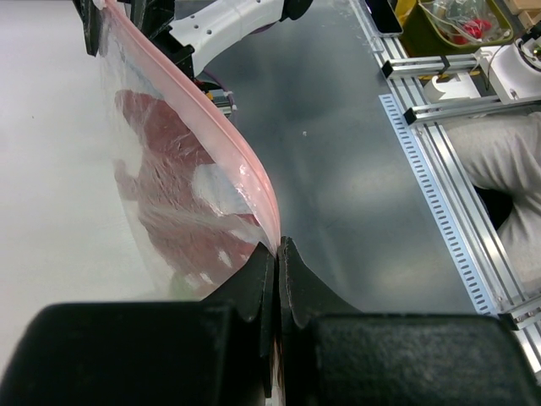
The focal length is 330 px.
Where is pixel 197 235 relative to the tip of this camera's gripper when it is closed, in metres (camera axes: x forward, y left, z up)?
(0.036, 0.044, 0.001)

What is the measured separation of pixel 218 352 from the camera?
34 millimetres

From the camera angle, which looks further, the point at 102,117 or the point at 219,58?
the point at 219,58

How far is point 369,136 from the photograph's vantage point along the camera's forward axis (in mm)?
658

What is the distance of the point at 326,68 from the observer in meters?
0.70

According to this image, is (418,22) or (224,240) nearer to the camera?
(224,240)

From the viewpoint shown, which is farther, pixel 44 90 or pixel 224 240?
pixel 44 90

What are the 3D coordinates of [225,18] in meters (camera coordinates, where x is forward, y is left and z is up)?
(0.480, 0.073, 0.272)

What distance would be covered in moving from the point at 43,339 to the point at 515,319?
0.73 meters

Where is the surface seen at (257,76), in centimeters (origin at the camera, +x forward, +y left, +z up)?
(64.5, 3.4, 24.9)

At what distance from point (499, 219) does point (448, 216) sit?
0.26 metres

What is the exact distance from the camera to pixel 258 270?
0.10 m

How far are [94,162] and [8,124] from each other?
0.14 m

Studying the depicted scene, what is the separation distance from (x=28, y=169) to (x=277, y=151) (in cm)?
38.9

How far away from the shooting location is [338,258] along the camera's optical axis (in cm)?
55.1

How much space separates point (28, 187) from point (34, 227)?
0.06 m

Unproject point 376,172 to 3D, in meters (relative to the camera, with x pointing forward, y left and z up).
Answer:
(0.630, -0.194, 0.059)

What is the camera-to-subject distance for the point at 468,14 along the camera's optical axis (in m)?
1.19

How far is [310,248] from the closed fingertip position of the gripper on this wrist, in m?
0.41

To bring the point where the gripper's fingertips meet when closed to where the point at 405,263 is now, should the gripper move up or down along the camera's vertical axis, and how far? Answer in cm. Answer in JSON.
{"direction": "down", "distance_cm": 8.6}

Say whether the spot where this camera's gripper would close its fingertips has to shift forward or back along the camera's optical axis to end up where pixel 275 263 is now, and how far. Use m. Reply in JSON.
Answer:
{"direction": "back", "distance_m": 0.036}

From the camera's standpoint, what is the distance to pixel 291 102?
641 mm

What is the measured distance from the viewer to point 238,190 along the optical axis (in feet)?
0.40

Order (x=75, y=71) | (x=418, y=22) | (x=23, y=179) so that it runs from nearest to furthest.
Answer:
(x=23, y=179), (x=75, y=71), (x=418, y=22)

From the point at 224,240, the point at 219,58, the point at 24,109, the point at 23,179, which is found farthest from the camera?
the point at 219,58

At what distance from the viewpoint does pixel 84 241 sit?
0.47 m

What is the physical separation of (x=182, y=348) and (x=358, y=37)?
0.85m
